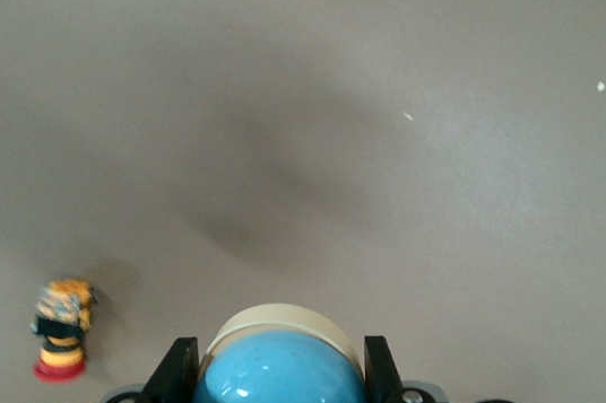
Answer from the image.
teleop here, will the red-and-yellow push button fit between the pads at 6.7 cm open? (yes/no)

yes

The red-and-yellow push button — real length? In cm, please. Leave out the unit.

8.1

camera to the red-and-yellow push button distance pls
In cm, please. Leave out the unit.

34.4

